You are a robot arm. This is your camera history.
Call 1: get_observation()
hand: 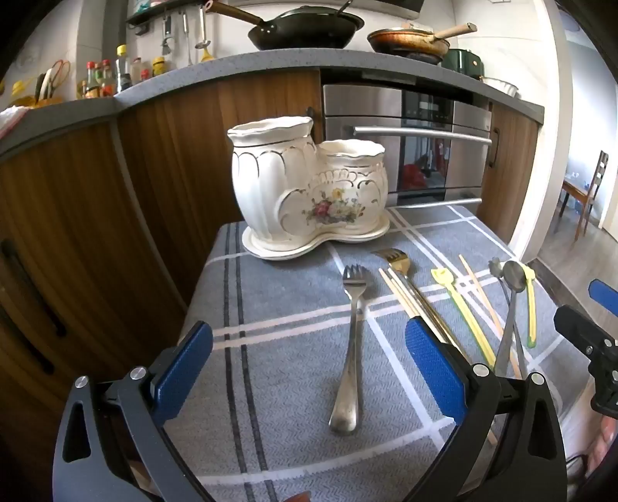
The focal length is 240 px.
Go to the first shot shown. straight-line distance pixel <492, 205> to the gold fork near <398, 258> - 0.846 m
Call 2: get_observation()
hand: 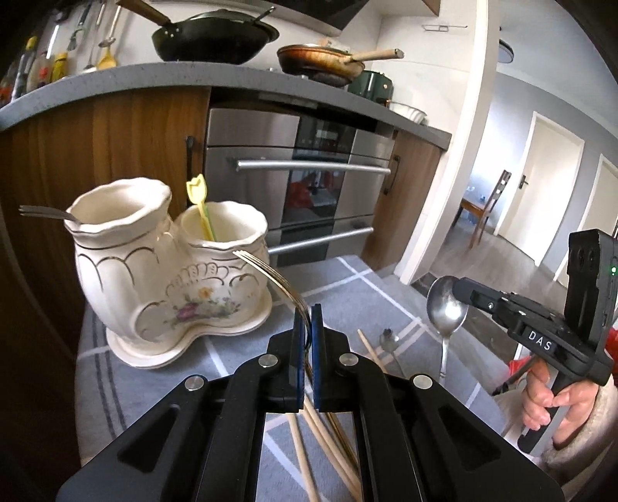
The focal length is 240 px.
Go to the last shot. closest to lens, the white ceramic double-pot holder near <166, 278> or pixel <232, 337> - the white ceramic double-pot holder near <166, 278>
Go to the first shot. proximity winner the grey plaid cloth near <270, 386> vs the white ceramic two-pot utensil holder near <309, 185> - the grey plaid cloth
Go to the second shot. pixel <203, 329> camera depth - 0.204 m
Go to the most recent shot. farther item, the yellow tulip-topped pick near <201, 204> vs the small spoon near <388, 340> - the small spoon
